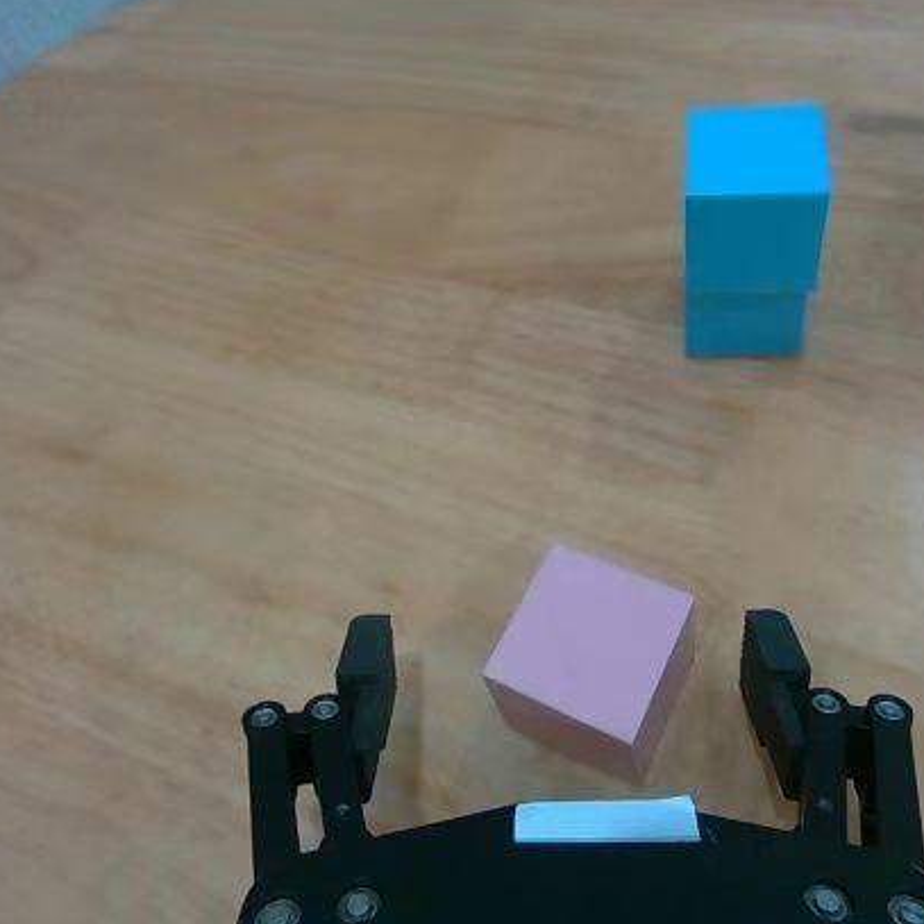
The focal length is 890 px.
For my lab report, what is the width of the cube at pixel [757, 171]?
3 centimeters
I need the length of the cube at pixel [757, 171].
4 centimeters
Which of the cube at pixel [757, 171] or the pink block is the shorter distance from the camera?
the pink block
